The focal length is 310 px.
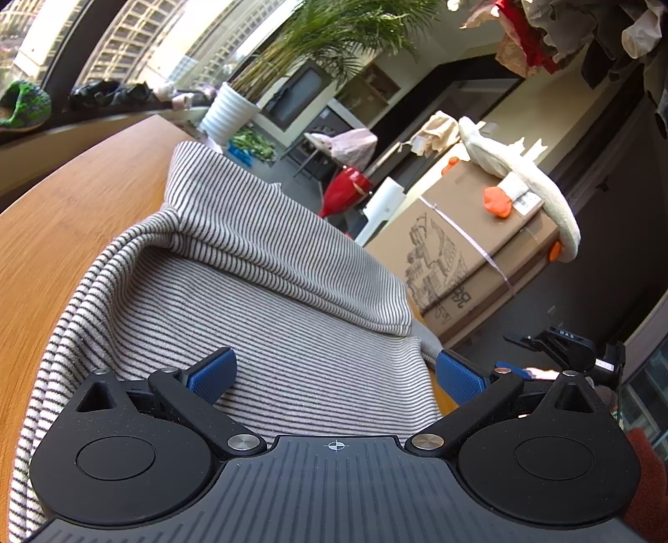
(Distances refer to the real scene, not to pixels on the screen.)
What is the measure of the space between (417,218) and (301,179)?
2.341 metres

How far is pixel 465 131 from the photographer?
858mm

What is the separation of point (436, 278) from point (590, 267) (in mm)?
1923

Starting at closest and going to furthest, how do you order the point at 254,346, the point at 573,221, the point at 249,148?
the point at 254,346
the point at 573,221
the point at 249,148

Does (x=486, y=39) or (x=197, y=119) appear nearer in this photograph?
(x=197, y=119)

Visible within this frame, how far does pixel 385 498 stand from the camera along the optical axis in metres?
0.045

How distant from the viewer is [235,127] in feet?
5.857

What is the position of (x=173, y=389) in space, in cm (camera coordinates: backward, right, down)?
(-7.5, -4.6, 3.2)

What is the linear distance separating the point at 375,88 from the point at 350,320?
171.44 inches

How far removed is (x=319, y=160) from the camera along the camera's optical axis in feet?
10.884

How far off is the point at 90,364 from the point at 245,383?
0.262 ft

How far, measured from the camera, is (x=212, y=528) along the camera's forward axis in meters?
0.036

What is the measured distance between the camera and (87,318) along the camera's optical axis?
0.088m

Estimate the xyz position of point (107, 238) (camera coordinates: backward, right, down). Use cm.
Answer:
(-15.0, -13.6, -2.3)

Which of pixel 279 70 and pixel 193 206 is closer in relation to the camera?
pixel 193 206

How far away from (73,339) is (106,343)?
1.7 centimetres

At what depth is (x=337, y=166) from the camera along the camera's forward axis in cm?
325.3

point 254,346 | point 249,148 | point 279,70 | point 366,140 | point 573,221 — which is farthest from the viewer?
point 366,140

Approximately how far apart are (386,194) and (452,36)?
2.656 metres

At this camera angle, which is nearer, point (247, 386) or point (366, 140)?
point (247, 386)

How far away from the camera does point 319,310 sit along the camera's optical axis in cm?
24.3

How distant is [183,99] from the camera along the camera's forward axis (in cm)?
132.2

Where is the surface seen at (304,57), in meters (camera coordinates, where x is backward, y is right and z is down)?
(-1.753, -0.209, -1.494)
